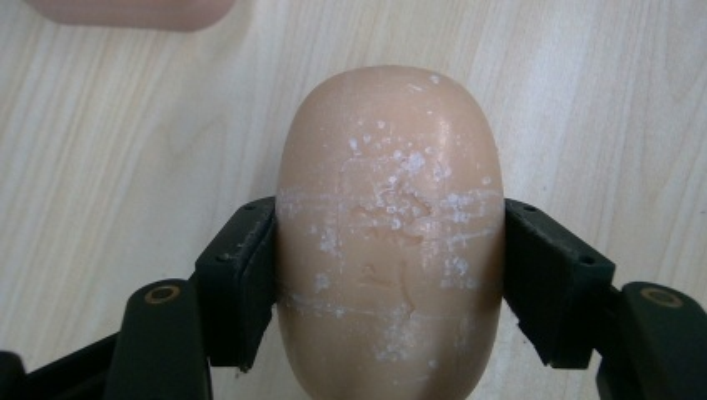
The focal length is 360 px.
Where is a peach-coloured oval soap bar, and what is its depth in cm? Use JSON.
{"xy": [391, 192], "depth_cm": 7.3}
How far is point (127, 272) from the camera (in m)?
0.138
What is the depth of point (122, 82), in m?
0.142
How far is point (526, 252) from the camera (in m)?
0.080
